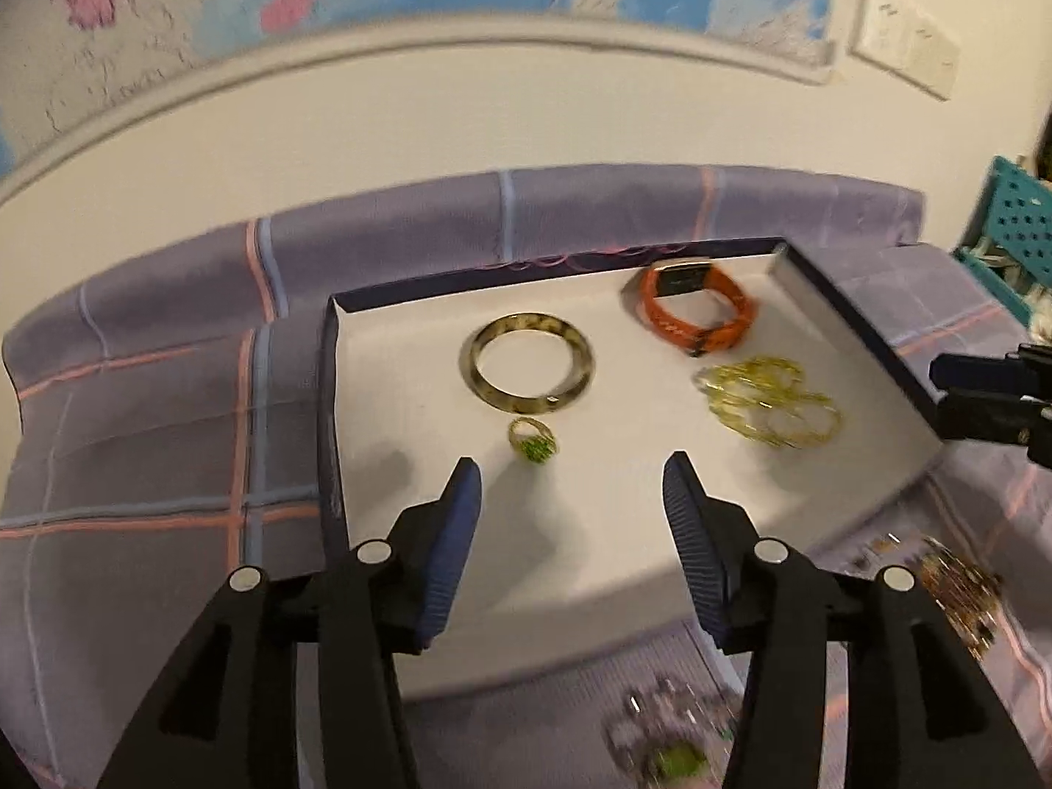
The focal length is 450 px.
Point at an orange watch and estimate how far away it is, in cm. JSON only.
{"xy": [680, 276], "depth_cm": 26.5}
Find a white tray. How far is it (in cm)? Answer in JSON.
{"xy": [574, 561], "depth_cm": 16.0}
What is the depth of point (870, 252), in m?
0.361
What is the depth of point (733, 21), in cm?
25.5
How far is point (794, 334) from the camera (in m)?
0.266
